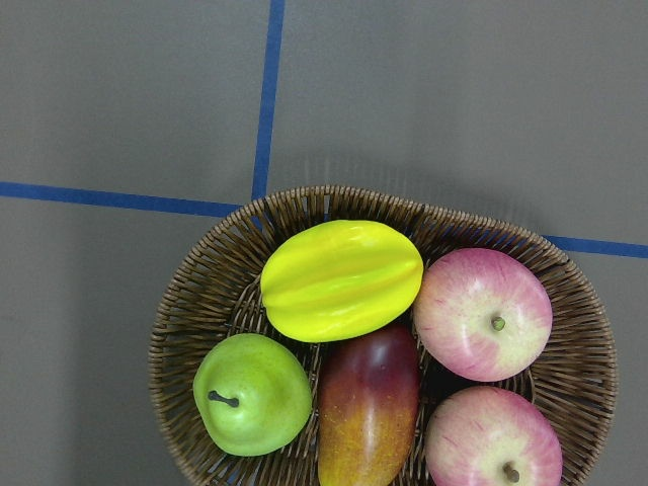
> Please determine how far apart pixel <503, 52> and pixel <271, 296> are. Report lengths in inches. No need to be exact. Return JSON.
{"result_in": 10}
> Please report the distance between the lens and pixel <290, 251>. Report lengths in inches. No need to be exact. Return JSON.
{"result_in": 11}
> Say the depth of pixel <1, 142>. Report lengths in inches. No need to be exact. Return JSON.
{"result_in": 13}
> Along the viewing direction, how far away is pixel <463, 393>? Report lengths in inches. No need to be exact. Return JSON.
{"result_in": 12}
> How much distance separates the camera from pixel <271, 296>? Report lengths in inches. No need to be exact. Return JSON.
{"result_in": 11}
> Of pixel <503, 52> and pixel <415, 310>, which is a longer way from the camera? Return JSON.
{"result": "pixel <503, 52>"}
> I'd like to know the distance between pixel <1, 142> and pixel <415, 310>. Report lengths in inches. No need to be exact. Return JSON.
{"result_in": 12}
